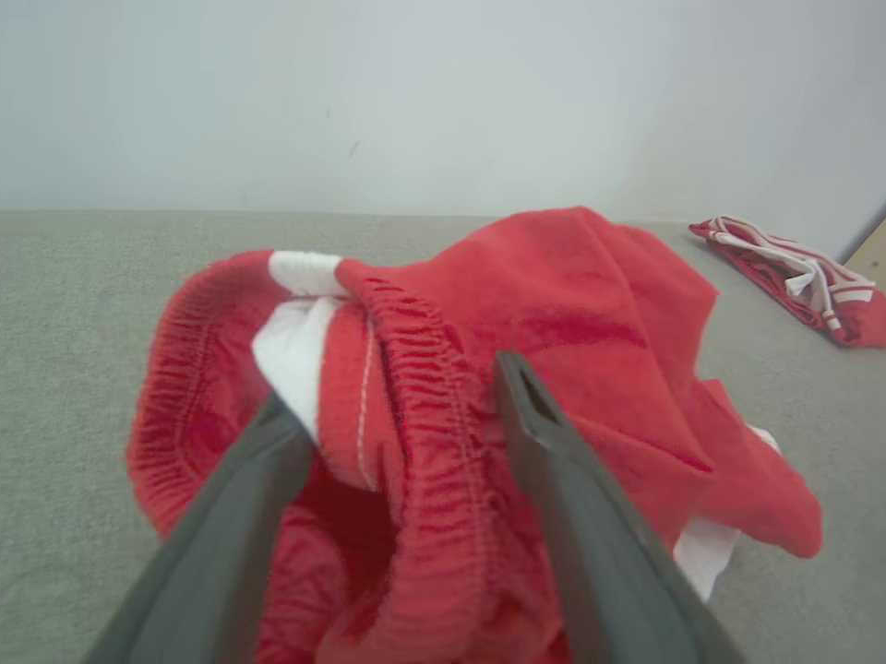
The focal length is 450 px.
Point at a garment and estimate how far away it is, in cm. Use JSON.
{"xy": [832, 298], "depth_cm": 36.3}
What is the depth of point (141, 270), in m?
0.250
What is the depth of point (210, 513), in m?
0.067
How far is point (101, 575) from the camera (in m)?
0.134
